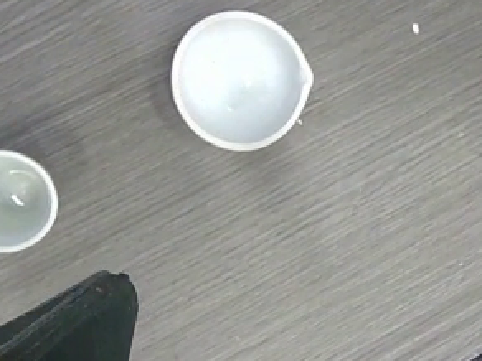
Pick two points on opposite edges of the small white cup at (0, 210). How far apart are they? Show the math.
True size ≈ 4.4 cm
Opposite edges: (0, 150), (0, 253)
Apparent size = 253 − 150 = 103 px
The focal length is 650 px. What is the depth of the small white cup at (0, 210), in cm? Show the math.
Depth = focal length × true size / apparent size = 650 × 4.4 / 103 = 27.8 cm
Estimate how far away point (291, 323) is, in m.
0.356
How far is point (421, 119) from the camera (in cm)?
35.7
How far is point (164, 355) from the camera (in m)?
0.342
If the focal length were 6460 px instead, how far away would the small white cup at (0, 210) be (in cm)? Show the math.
Depth = focal length × true size / apparent size = 6460 × 4.4 / 103 = 276.0 cm
